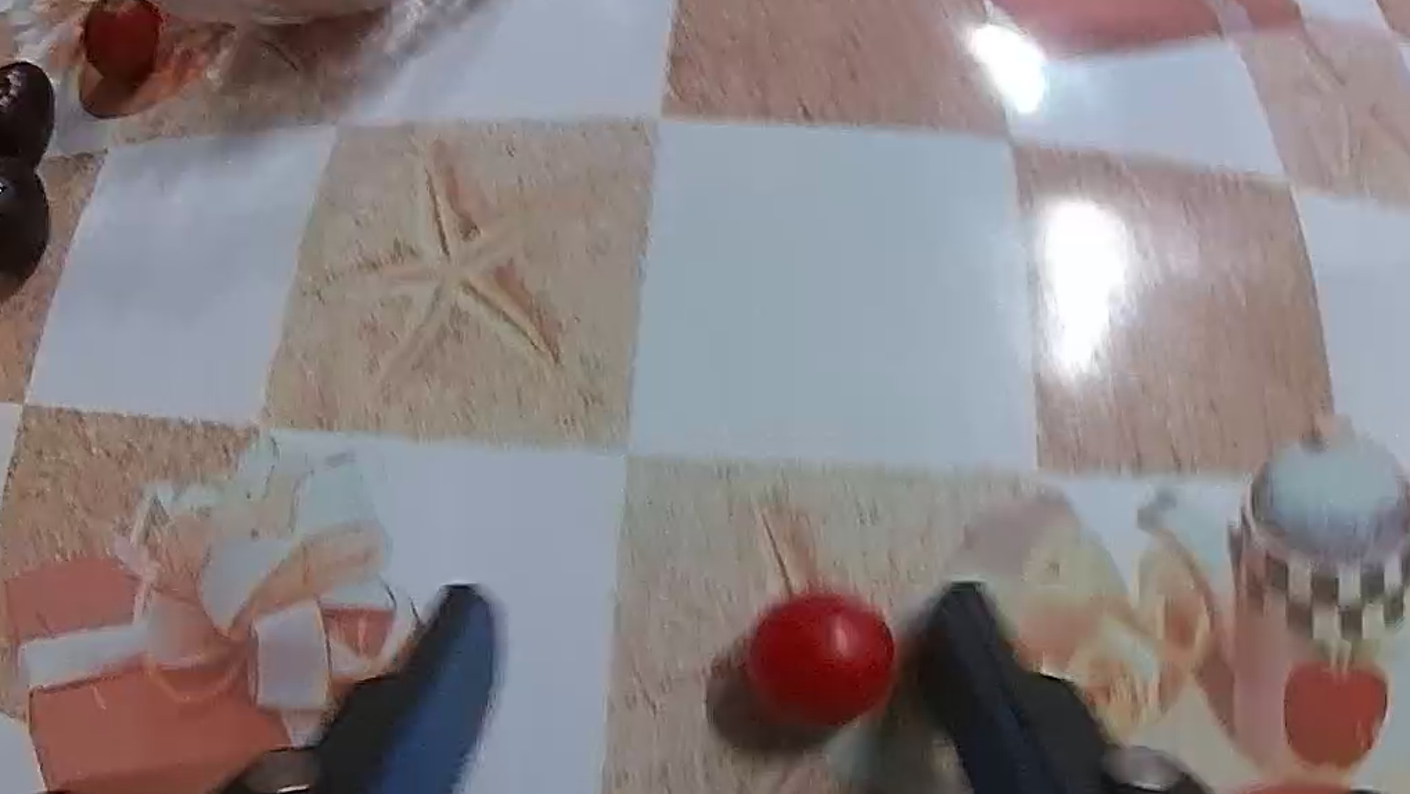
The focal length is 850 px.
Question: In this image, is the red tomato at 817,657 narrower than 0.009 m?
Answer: No.

